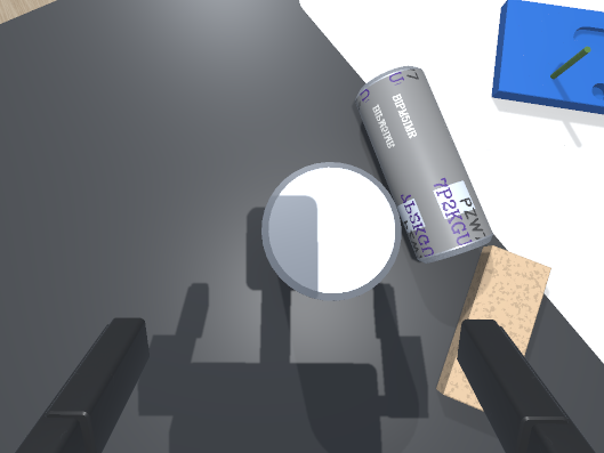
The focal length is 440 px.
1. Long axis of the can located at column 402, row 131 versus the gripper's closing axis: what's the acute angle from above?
71°.
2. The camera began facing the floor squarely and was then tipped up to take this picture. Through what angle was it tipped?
7°.
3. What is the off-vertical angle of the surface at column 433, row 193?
72°.
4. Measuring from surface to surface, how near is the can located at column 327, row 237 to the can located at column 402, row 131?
22 mm.
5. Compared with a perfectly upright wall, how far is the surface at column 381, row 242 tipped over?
90°.
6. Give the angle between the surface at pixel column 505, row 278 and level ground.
0°.
